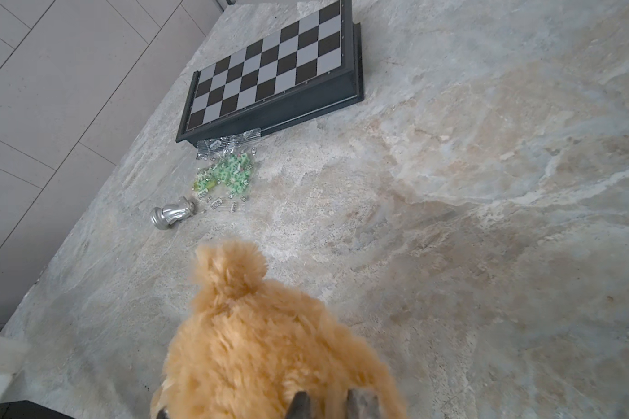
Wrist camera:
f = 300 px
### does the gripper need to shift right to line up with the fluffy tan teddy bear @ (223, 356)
nope

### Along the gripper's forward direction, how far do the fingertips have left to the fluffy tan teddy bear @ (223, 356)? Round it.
Roughly 2 cm ahead of the tips.

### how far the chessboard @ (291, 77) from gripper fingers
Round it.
My estimate: 34 cm.

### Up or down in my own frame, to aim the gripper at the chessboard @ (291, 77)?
It's up.

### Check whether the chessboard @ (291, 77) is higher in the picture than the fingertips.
Yep.

